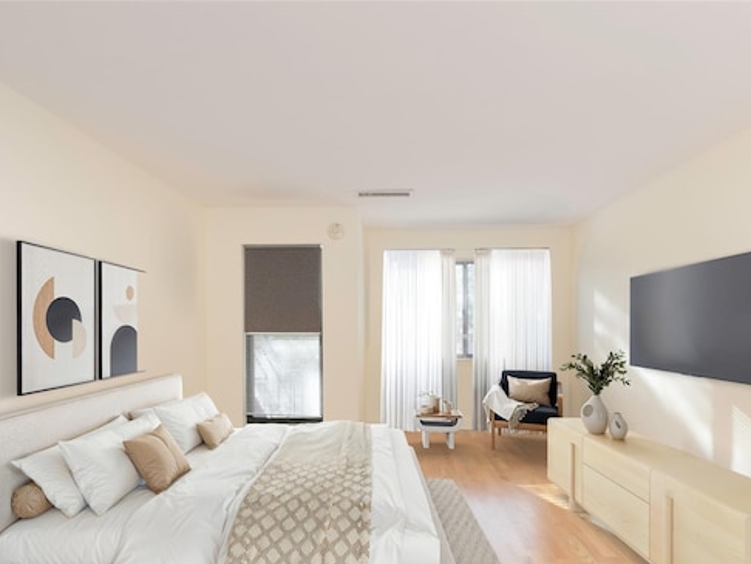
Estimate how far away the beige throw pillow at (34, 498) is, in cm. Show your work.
Edges: (11, 511), (44, 492)
Real span ≈ 17.9 cm
Apparent span = sqrt((44 - 11)^2 + (511 - 492)^2) = 38 px
Focal length ≈ 470 px
Depth = focal length * real span / apparent span = 470 * 17.9 / 38 = 221.4 cm
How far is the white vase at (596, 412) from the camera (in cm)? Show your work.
Edges: (594, 394), (594, 435)
Real span ≈ 30.3 cm
Apparent span = 435 - 394 = 41 px
Depth = focal length * real span / apparent span = 470 * 30.3 / 41 = 347.3 cm
